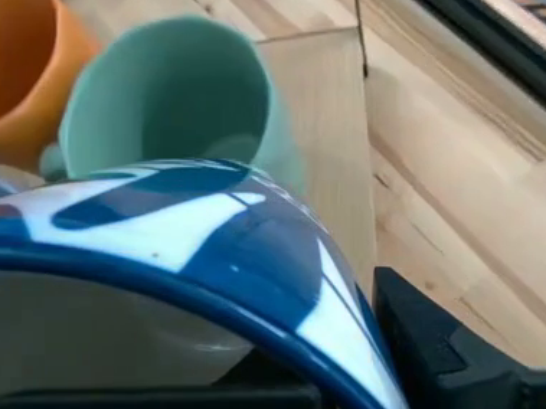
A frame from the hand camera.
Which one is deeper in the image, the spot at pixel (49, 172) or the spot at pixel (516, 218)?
the spot at pixel (516, 218)
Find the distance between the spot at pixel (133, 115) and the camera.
22.0 cm
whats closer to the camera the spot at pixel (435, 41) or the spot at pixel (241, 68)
the spot at pixel (241, 68)
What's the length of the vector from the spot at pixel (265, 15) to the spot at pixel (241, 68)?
18.4 cm
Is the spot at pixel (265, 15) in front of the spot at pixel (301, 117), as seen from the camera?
nope
